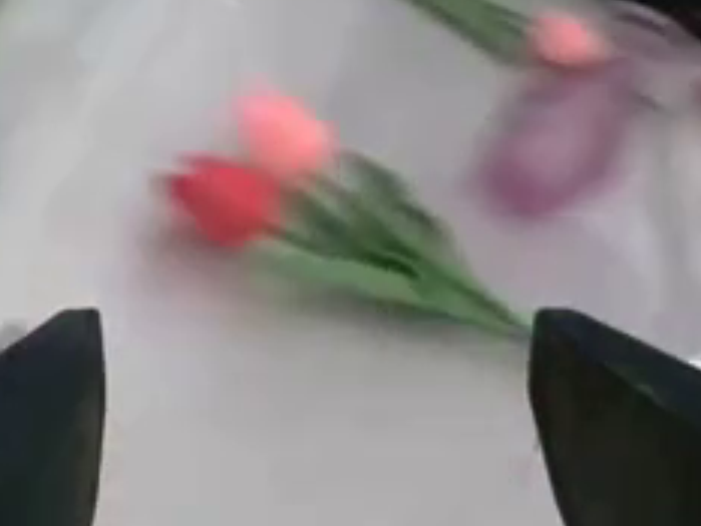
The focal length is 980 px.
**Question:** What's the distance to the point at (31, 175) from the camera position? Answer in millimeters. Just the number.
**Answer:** 377

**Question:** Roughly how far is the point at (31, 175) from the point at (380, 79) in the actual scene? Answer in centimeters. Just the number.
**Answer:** 22

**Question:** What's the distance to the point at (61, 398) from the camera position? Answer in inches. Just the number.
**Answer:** 3

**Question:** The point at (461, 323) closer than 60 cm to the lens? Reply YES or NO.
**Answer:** YES.

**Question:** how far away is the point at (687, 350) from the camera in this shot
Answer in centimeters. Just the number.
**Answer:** 50

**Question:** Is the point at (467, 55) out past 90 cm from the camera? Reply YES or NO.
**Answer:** NO.

